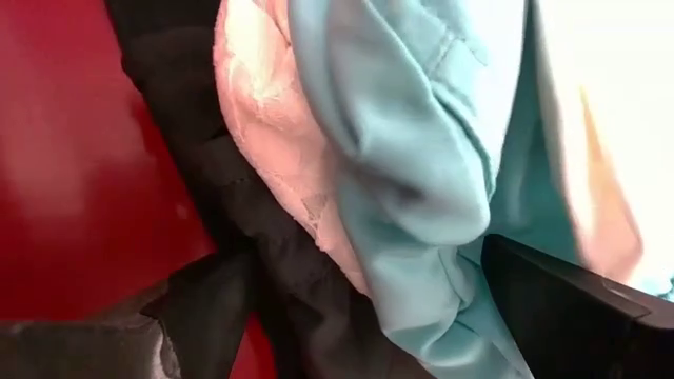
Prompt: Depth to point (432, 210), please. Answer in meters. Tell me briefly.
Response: The range from the camera to point (432, 210) is 0.076 meters.

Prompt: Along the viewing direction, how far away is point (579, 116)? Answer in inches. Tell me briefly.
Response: The estimated depth of point (579, 116) from the camera is 3.3 inches.

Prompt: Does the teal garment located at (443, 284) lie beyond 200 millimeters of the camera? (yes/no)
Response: no

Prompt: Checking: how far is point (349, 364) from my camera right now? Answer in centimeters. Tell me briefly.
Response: Point (349, 364) is at a depth of 11.4 centimeters.

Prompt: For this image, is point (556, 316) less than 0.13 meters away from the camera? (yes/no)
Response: yes

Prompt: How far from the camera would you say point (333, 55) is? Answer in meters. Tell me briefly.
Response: The camera sees point (333, 55) at a depth of 0.072 meters.

